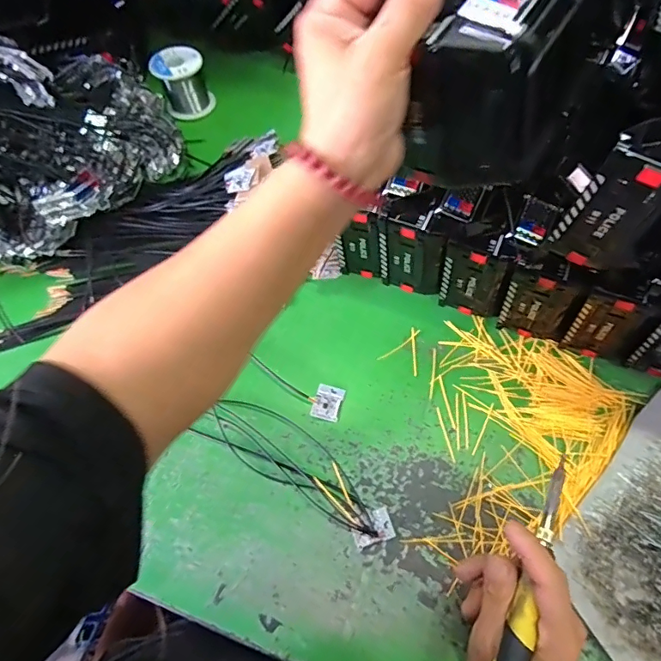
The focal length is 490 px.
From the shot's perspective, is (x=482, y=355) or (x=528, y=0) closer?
(x=528, y=0)

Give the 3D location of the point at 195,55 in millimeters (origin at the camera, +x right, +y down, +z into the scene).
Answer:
(-167, -351, 647)

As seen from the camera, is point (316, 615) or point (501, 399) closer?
point (316, 615)

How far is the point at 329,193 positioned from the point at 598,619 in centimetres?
35.7

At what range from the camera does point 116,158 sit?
600mm

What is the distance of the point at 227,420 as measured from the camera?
0.466 metres

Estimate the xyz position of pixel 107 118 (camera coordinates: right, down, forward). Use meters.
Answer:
(-0.253, -0.246, 0.602)

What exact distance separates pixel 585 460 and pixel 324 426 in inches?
9.14

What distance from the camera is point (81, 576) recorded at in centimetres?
26.5

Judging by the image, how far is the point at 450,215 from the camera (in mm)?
403

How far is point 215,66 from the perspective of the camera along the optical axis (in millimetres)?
733

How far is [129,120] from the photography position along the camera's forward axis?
1.977 ft

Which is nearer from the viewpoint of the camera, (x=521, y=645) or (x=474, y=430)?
(x=521, y=645)

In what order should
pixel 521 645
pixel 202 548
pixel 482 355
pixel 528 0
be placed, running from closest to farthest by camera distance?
pixel 528 0, pixel 521 645, pixel 202 548, pixel 482 355

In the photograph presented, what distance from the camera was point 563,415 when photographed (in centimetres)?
42.0

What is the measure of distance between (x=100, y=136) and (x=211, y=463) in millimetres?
405

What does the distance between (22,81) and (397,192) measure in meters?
0.426

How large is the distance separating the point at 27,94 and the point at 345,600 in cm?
59.6

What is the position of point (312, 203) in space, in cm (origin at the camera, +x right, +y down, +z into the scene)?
(-0.8, -6.7, 26.0)

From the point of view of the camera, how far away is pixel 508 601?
0.292m

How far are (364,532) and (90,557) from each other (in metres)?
0.209

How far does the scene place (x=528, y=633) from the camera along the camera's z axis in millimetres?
277

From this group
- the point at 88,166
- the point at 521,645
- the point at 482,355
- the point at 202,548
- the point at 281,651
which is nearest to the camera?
the point at 521,645
